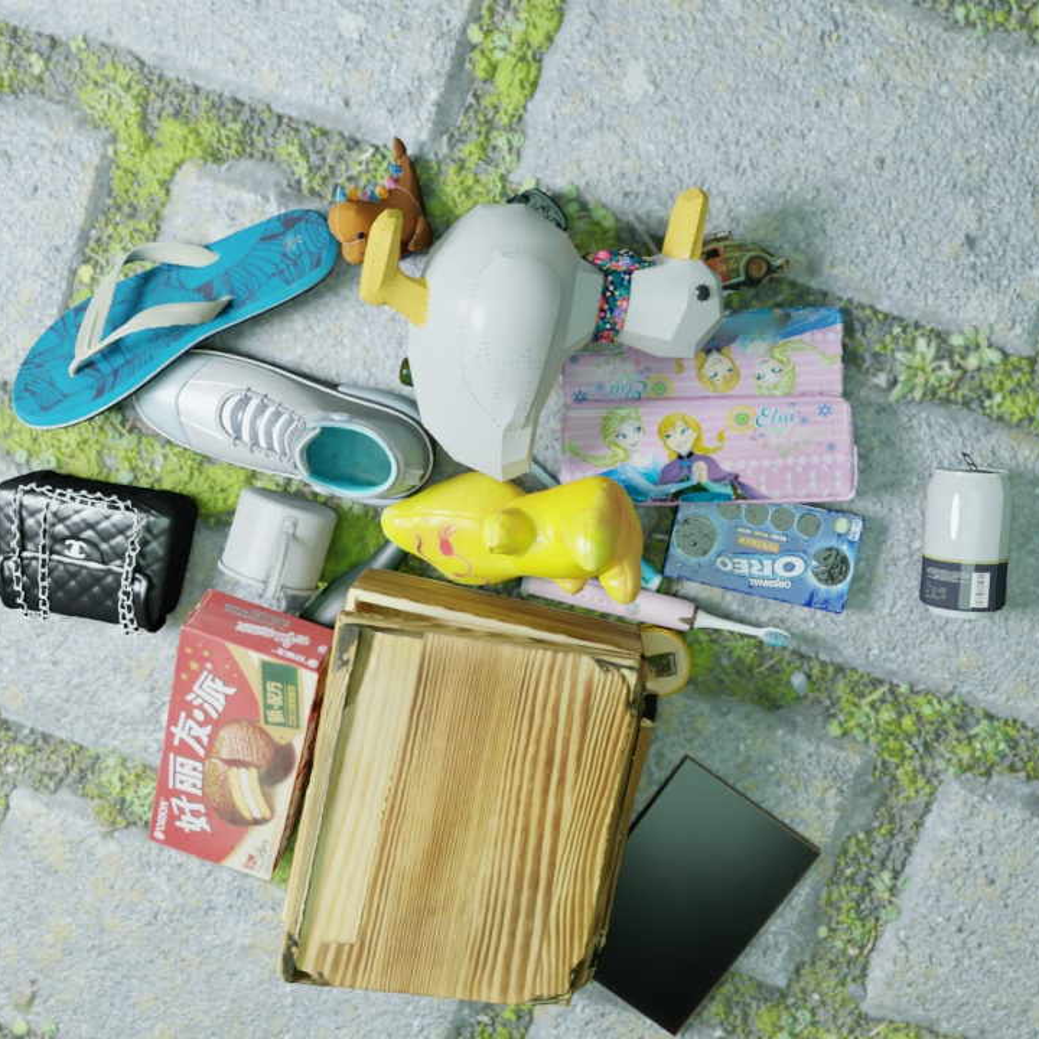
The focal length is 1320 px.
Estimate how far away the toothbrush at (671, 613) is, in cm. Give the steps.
Opposite edges: (522, 579), (790, 639)
Real span across the view ≈ 22.4 cm
Span in pixels = √((790 − 522)² + (639 − 579)²) = 275 px
Distance from the camera = focal length × real span ÷ span in pixels = 1320 × 22.4 ÷ 275 = 107.5 cm
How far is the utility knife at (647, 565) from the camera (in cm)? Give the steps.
Opposite edges: (532, 463), (666, 578)
Real span across the view ≈ 14.6 cm
Span in pixels = √((666 − 532)² + (578 − 463)²) = 177 px
Distance from the camera = focal length × real span ÷ span in pixels = 1320 × 14.6 ÷ 177 = 108.9 cm
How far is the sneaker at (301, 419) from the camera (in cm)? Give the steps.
Opposite edges: (136, 390), (433, 465)
Real span across the view ≈ 23.8 cm
Span in pixels = √((433 − 136)² + (465 − 390)²) = 306 px
Distance from the camera = focal length × real span ÷ span in pixels = 1320 × 23.8 ÷ 306 = 102.7 cm
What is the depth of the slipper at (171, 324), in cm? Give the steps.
Opposite edges: (11, 400), (324, 214)
Real span across the view ≈ 28.9 cm
Span in pixels = √((324 − 11)² + (400 − 214)²) = 364 px
Distance from the camera = focal length × real span ÷ span in pixels = 1320 × 28.9 ÷ 364 = 104.8 cm
